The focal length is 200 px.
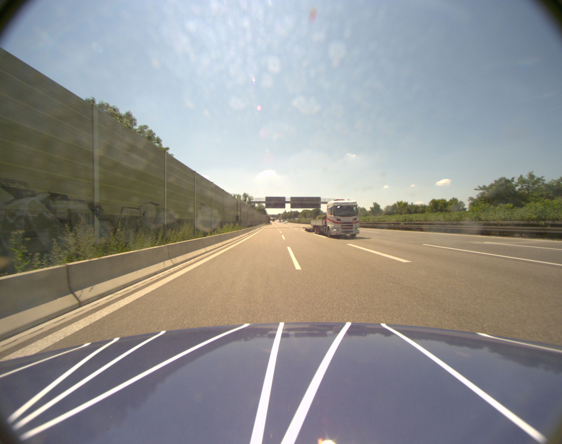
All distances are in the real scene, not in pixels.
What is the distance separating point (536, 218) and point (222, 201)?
81.6 feet

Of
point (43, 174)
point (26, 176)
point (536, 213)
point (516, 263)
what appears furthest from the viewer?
point (536, 213)

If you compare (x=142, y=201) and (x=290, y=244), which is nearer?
(x=142, y=201)

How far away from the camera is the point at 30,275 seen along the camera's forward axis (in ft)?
12.5

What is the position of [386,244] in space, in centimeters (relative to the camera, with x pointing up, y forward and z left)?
(-131, 1261, -670)

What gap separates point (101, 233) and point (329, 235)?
18.6m

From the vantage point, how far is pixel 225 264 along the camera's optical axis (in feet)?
27.1

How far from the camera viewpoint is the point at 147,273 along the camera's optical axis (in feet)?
19.9

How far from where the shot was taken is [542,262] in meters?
6.90

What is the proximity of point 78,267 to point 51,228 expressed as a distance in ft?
5.84

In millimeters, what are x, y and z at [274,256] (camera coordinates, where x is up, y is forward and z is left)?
(-1585, 9685, 370)

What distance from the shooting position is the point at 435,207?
155ft

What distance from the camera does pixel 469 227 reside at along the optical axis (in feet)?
55.5

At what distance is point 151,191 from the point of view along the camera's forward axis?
9.48 metres

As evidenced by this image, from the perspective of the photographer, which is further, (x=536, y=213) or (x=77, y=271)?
(x=536, y=213)

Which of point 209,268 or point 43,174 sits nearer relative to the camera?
point 43,174

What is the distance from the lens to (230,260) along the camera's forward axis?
898cm

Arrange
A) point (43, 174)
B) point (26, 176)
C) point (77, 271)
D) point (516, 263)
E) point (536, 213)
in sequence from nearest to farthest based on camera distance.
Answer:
point (77, 271), point (26, 176), point (43, 174), point (516, 263), point (536, 213)

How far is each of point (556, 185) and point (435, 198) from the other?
20678mm

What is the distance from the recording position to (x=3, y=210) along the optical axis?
171 inches

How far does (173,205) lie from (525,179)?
49634 mm

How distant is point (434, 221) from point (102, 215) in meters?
26.8

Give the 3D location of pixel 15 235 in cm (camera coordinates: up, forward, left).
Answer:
(-27, 455, 615)
